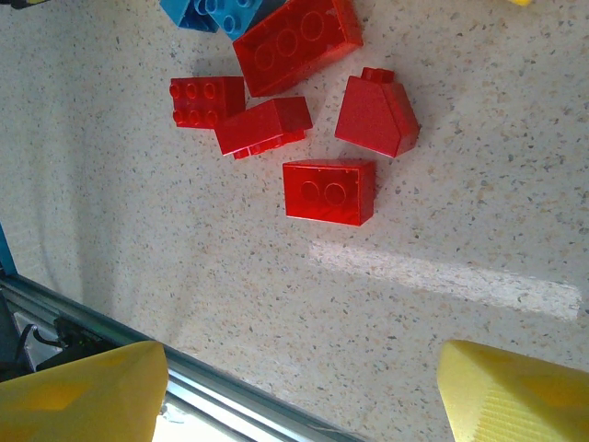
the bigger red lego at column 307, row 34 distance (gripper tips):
152 millimeters
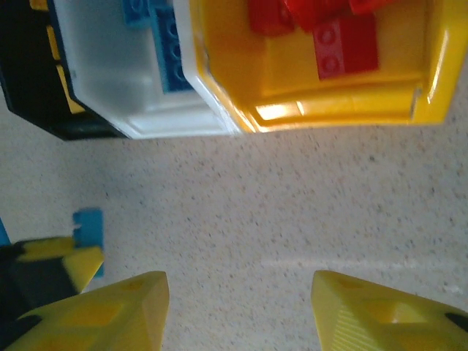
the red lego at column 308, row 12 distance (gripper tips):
149 millimeters
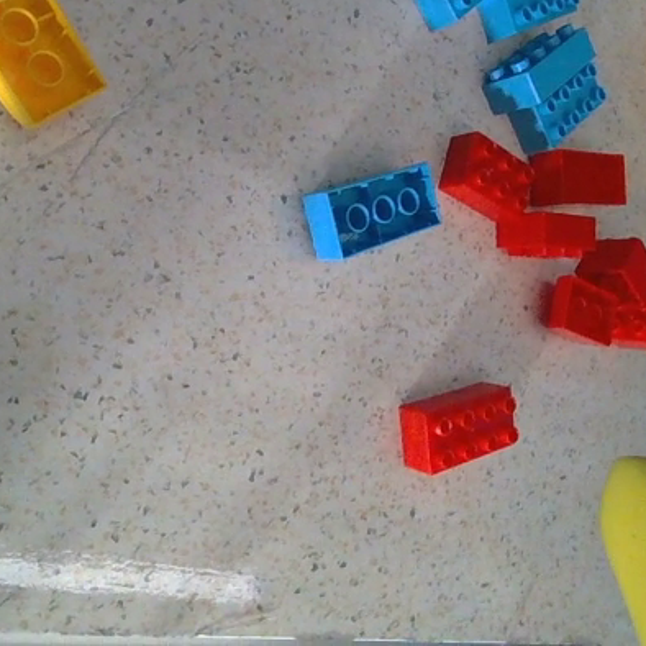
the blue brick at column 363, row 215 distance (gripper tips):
209 millimeters
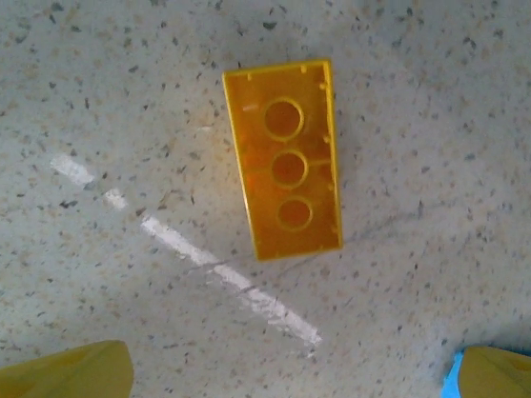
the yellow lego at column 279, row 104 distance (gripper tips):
74 millimeters
